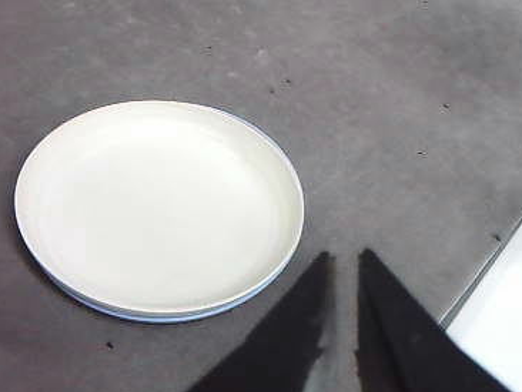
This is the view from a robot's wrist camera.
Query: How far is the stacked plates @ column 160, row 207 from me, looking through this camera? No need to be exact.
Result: Around 50 cm.
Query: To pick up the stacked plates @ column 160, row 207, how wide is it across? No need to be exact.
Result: Around 21 cm.
